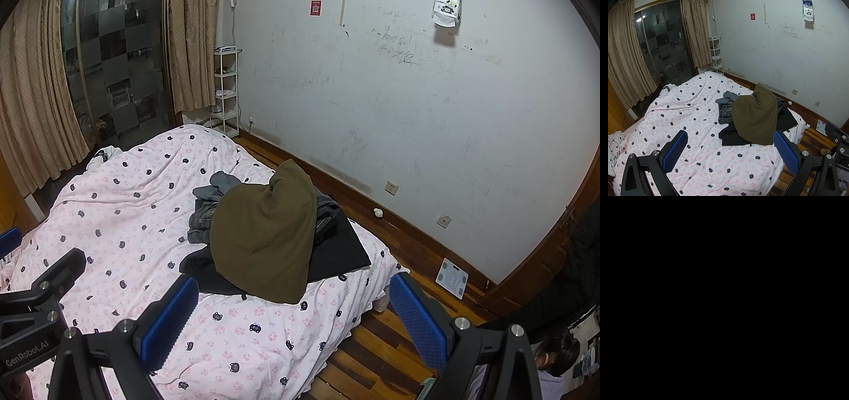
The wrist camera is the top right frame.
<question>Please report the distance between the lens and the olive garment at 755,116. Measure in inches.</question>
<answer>about 26.4 inches</answer>
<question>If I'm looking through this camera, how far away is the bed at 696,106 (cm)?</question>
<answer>about 97.5 centimetres</answer>
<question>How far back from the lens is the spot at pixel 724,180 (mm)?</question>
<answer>about 459 millimetres</answer>
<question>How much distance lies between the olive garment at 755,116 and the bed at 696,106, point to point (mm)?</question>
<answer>about 591 millimetres</answer>
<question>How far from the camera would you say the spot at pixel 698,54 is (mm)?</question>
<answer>about 2048 millimetres</answer>
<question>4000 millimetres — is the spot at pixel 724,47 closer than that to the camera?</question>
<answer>yes</answer>
